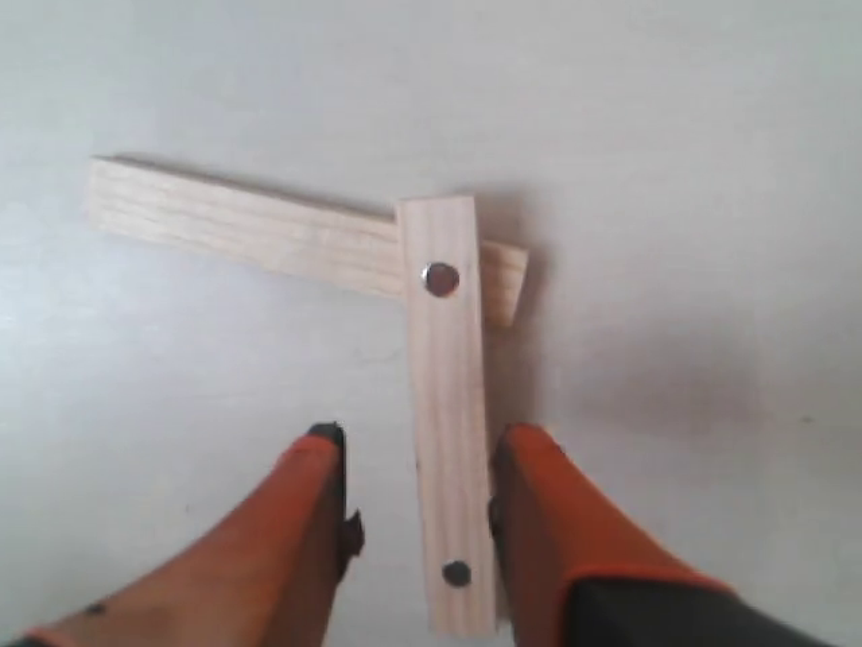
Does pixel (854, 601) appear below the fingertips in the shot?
Yes.
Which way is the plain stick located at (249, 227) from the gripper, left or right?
Left.
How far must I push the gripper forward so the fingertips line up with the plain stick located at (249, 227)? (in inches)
2.1 inches.
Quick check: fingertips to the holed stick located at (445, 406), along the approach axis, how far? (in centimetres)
2.6 centimetres.
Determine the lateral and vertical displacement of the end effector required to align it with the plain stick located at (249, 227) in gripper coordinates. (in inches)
Left 1.6 inches, up 1.2 inches.
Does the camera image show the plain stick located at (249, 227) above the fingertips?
Yes.
